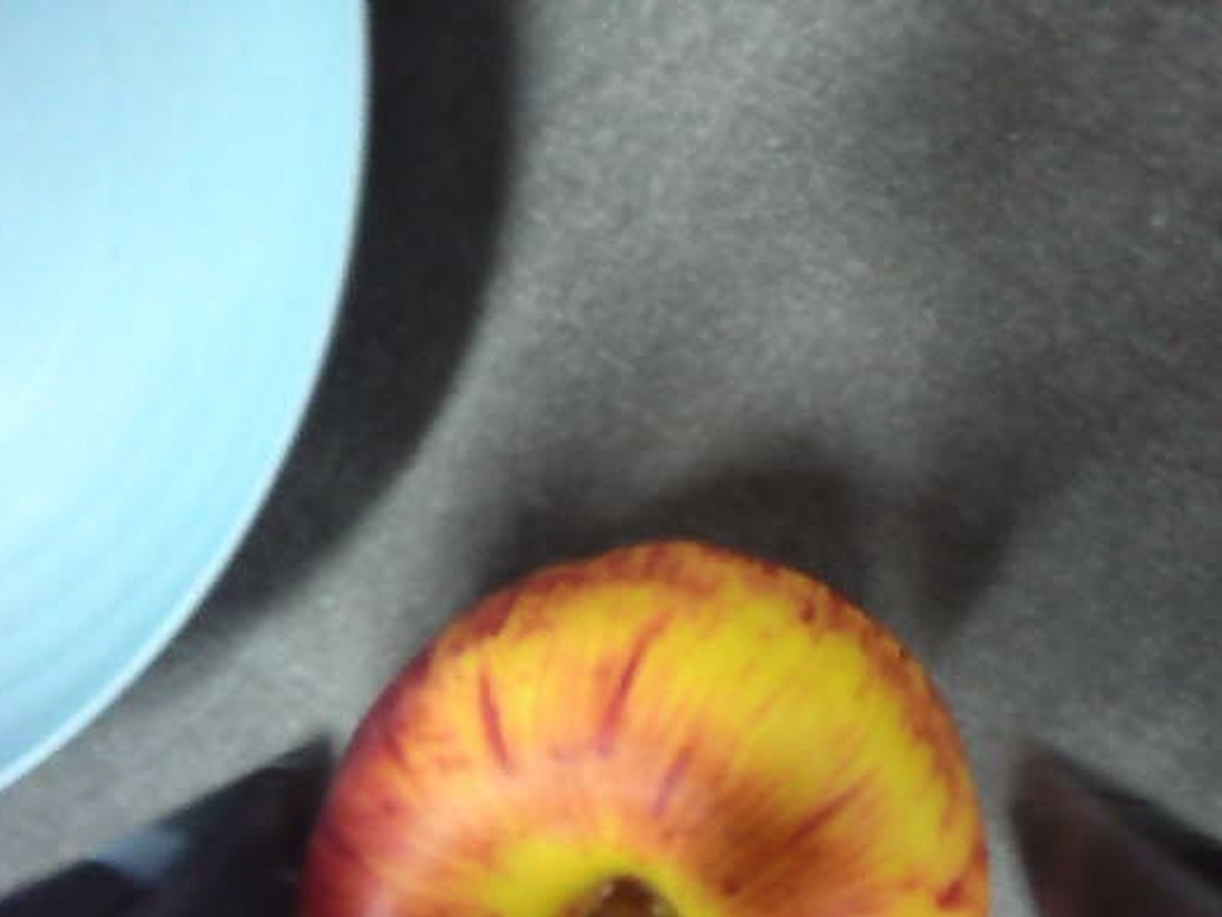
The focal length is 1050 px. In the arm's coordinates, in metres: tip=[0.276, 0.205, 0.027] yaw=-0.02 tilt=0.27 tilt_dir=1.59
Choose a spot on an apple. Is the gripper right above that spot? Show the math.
Apple: pixel (662, 798)
Spot straight below the gripper: (676, 763)
Offset right in the image ≈ -0.001 m
Offset up in the image ≈ 0.011 m (as if seen from straight overhead; perspective puts the point's pixel below the landing spot)
Image right, in the arm's axes = (cos(yaw), sin(yaw)) = (cos(-0.02), sin(-0.02)) = (1.000, -0.020)
Image up, in the arm's axes = (-sin(yaw), cos(yaw)) = (0.020, 1.000)
Move = offset right × image right + offset up × image up = -0.001 × (1.000, -0.020) + 0.011 × (0.020, 1.000) = (-0.001, 0.011) m
Goal = tip + move = (0.276, 0.205) + (-0.001, 0.011) = (0.275, 0.216) m
Distance to move = √((-0.001)² + 0.011²) = 0.011 m
Lined up (within 0.02 m)? 0.011 < 0.02, so yes
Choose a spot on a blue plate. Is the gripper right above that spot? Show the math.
Blue plate: pixel (134, 170)
Spot straight below the gripper: (676, 763)
Offset right in the image ≈ -0.073 m
Offset up in the image ≈ 0.076 m
Image right, in the arm's axes = (cos(yaw), sin(yaw)) = (cos(-0.02), sin(-0.02)) = (1.000, -0.020)
Image up, in the arm's axes = (-sin(yaw), cos(yaw)) = (0.020, 1.000)
Move = offset right × image right + offset up × image up = -0.073 × (1.000, -0.020) + 0.076 × (0.020, 1.000) = (-0.071, 0.077) m
Goal = tip + move = (0.276, 0.205) + (-0.071, 0.077) = (0.205, 0.282) m
Distance to move = √((-0.071)² + 0.077²) = 0.105 m
Lined up (within 0.02 m)? 0.105 ≥ 0.02, so no
